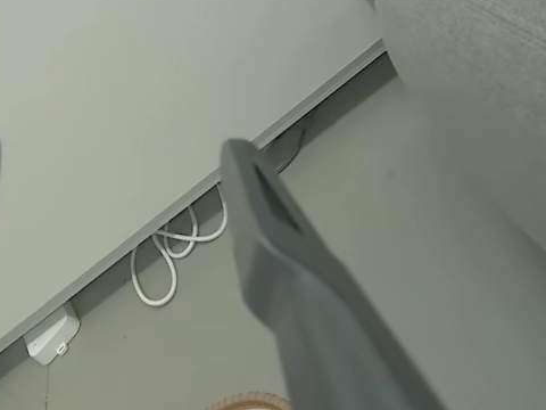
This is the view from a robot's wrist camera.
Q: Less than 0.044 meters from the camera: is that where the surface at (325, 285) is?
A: No
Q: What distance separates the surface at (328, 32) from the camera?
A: That's 74.4 centimeters.
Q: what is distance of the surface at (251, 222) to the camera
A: 9.0 centimeters from the camera.
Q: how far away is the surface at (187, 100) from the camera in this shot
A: Approximately 72.7 centimeters.
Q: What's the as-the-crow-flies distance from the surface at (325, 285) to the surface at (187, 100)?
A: roughly 67.4 centimeters
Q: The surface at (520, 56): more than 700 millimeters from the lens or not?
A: No
